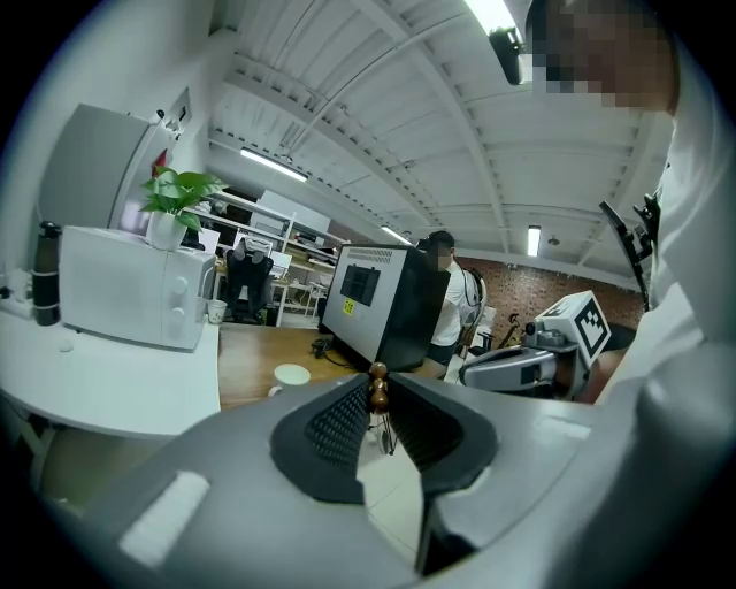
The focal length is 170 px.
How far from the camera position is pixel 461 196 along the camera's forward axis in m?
2.540

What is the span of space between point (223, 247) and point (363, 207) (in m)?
3.223

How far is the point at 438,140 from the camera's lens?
162.4cm

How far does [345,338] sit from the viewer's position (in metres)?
0.686

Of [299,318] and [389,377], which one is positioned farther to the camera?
[299,318]

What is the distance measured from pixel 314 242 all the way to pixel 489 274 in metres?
4.248

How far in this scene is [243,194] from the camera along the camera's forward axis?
10.859ft

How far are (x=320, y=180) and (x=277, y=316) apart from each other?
296.1 centimetres

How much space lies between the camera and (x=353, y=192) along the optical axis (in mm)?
3539

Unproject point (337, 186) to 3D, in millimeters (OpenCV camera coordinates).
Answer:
(-754, -2351, 3457)

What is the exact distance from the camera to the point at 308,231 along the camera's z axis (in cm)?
355.9

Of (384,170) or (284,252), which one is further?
(284,252)

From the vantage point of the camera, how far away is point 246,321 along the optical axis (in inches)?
77.53

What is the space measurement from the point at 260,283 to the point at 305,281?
2.056m

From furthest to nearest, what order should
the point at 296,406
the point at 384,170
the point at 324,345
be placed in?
the point at 384,170, the point at 324,345, the point at 296,406

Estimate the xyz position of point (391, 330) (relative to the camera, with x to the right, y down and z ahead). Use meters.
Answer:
(0.065, 0.122, 0.554)

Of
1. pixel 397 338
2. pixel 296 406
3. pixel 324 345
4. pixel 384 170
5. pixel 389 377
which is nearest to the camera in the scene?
pixel 296 406

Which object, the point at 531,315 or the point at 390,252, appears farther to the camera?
the point at 531,315

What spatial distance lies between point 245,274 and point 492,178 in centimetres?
322.8

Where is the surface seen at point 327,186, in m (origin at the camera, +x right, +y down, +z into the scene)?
(-0.983, -2.352, 3.433)

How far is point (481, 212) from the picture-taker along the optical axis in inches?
107.45

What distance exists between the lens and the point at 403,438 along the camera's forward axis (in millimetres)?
89

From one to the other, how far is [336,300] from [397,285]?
0.340 meters
